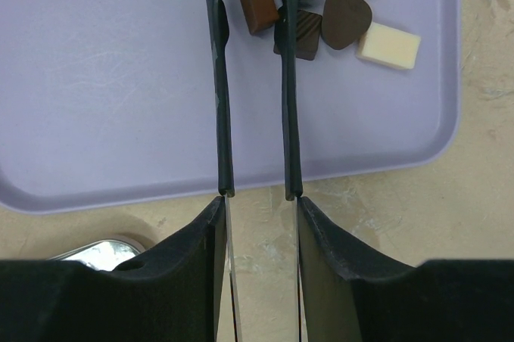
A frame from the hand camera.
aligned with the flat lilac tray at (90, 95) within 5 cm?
no

